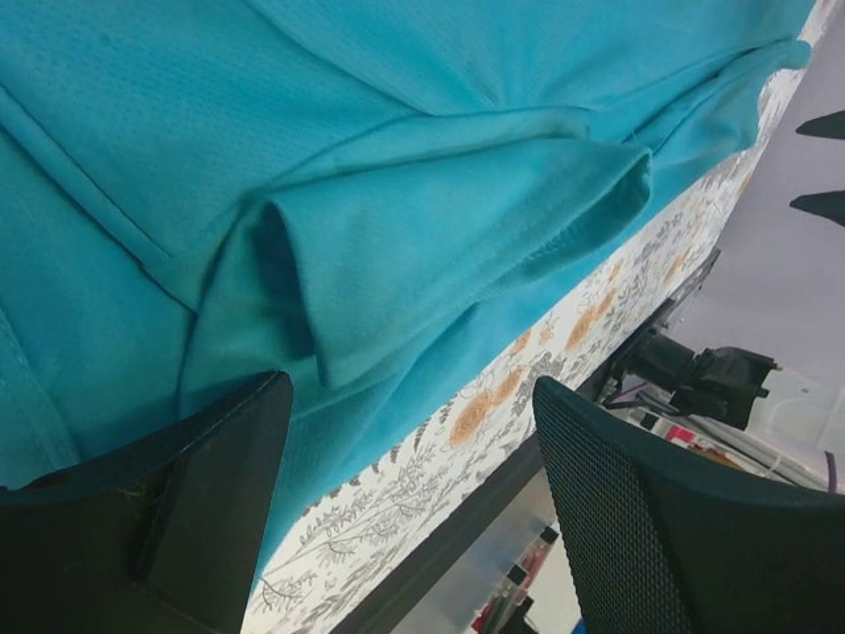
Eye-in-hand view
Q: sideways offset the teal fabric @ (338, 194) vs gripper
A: Left 1.6 cm
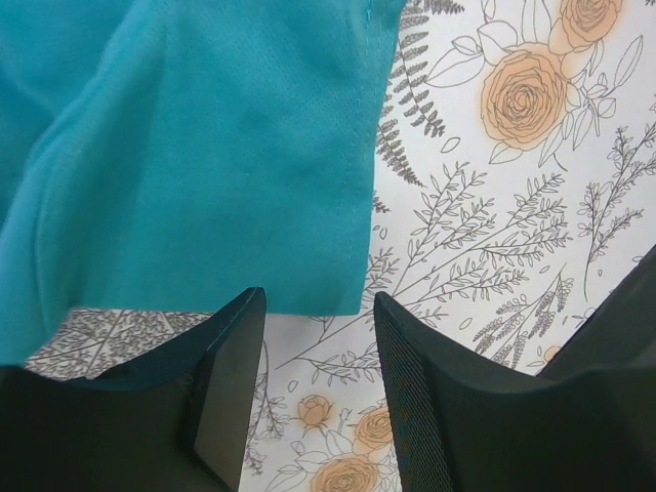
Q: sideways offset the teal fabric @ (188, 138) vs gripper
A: Left 4.7 cm
